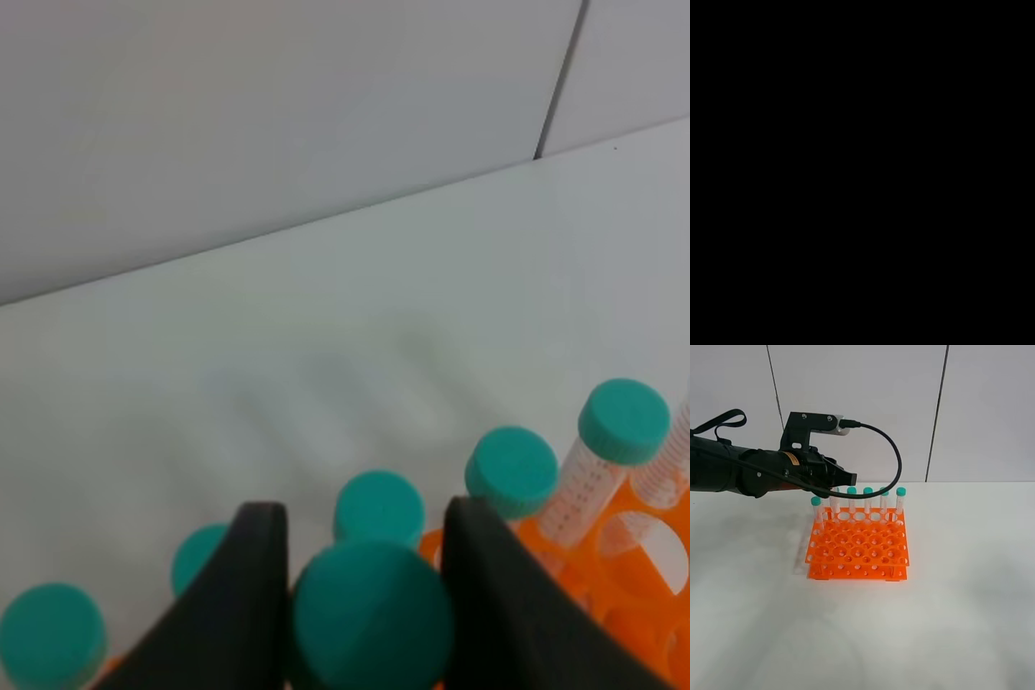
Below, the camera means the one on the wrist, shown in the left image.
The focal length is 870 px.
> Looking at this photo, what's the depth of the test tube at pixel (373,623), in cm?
9.6 centimetres.
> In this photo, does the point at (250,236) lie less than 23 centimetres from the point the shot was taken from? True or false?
False.
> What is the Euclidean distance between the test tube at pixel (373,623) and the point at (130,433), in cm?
25.0 centimetres.
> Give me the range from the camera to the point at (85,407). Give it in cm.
33.7 centimetres.
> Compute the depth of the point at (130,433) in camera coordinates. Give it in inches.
13.0 inches.
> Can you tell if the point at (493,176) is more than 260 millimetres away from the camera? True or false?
True.
